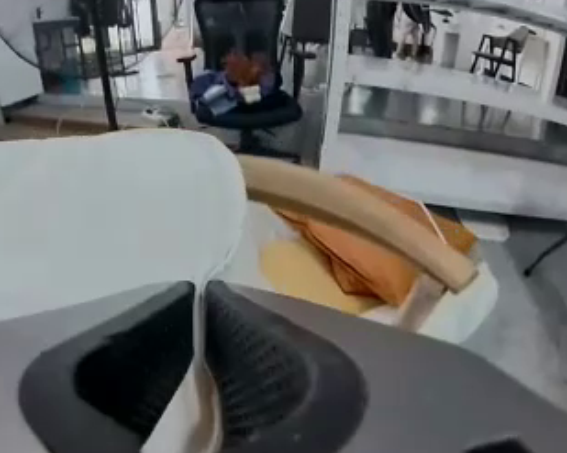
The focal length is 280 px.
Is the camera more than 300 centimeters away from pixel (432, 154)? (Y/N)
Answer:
N.
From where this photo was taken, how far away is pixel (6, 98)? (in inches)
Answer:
65.1 inches.
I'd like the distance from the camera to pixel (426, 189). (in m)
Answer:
1.328 meters.
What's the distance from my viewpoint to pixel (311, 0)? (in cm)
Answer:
176.6 centimeters.
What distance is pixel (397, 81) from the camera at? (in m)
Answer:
1.010 meters.
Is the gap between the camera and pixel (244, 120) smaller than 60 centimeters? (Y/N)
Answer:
N.
